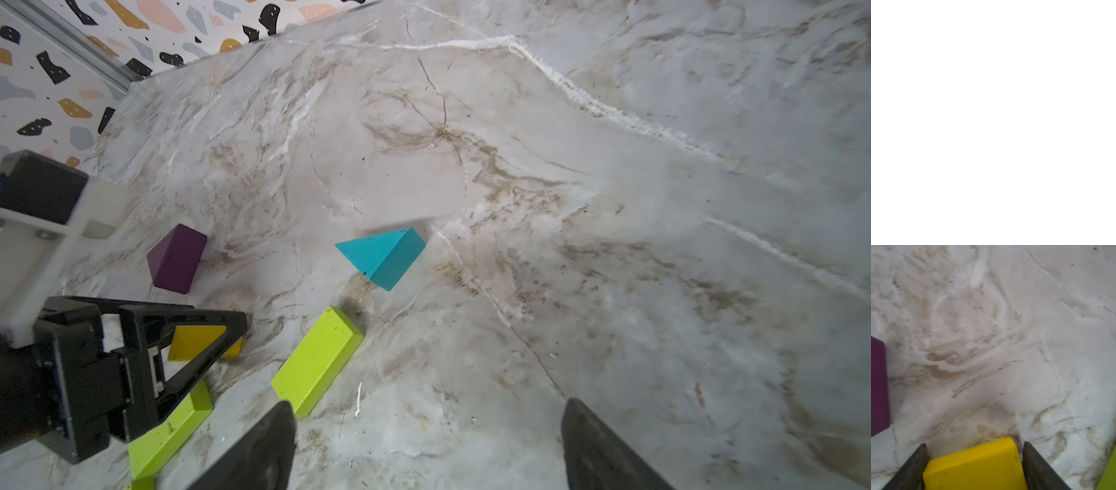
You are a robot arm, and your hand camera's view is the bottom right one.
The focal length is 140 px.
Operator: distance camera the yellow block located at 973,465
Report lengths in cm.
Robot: approximately 7.6 cm
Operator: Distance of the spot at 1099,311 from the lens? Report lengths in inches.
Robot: approximately 4.8 in
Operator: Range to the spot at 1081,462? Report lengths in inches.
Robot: approximately 4.3 in
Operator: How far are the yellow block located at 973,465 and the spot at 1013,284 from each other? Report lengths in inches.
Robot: approximately 4.8 in
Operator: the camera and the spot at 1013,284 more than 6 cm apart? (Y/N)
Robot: Y
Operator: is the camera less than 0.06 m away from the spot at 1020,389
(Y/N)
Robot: N
